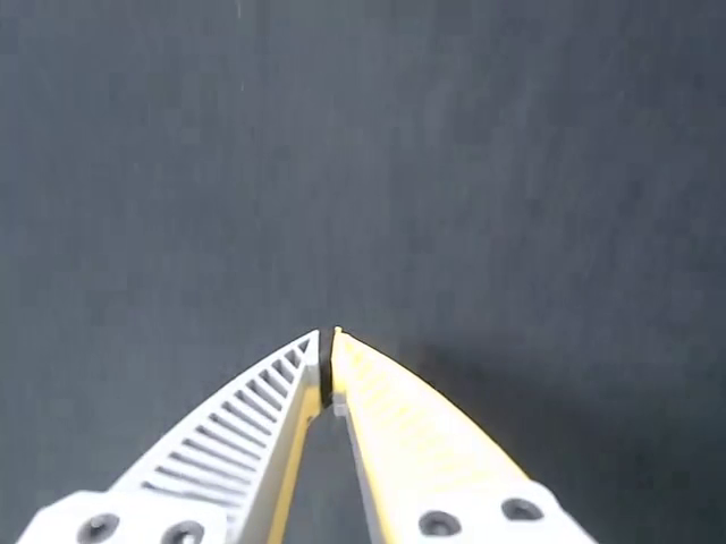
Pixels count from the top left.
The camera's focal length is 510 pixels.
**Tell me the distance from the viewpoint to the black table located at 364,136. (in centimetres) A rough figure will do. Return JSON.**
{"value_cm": 17}

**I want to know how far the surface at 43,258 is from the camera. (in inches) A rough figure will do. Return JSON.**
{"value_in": 7}

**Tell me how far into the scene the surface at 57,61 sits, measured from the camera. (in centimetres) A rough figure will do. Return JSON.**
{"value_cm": 21}

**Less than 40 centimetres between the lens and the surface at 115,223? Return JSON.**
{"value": true}

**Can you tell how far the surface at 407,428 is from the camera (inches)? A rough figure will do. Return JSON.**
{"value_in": 4}

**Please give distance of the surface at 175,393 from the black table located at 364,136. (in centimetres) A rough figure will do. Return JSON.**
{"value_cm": 10}

